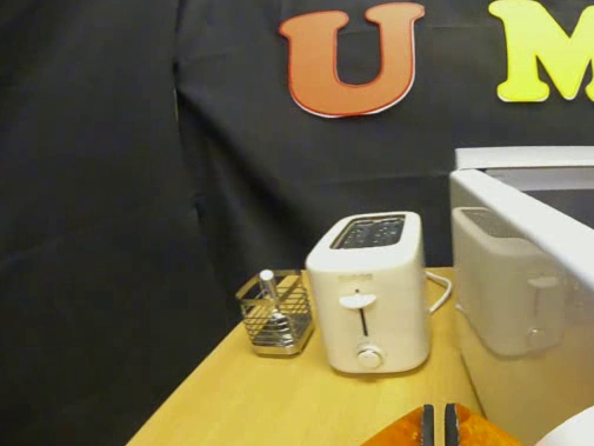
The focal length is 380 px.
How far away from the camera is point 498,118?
0.660m

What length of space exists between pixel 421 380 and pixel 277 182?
55.5cm

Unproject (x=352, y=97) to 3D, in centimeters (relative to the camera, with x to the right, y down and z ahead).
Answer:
(9.6, -29.4, 73.6)

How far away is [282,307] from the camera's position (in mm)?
474

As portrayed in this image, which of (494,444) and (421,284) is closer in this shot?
(494,444)

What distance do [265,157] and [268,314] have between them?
0.437 m

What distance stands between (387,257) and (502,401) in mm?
194

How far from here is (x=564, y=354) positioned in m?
0.122

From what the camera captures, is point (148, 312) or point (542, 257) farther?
point (148, 312)

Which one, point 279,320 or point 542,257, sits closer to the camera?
point 542,257

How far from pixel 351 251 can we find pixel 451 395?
20.4 cm

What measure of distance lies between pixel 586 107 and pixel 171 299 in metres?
1.004

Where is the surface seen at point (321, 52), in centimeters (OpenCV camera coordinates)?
(2.0, -40.8, 73.3)

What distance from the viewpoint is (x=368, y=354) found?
38.1 cm

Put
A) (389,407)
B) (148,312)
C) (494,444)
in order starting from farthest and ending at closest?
(148,312) > (389,407) > (494,444)

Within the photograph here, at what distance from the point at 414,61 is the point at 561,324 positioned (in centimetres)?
71.9

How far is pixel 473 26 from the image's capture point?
63.3cm

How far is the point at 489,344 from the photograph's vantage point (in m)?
0.247

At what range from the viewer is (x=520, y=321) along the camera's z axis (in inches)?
6.93

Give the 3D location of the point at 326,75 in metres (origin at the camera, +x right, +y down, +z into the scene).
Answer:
(0.038, -0.347, 0.740)

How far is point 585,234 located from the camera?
0.136 metres

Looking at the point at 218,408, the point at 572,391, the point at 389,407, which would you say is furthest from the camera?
the point at 218,408

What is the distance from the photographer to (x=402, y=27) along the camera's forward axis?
0.679 meters
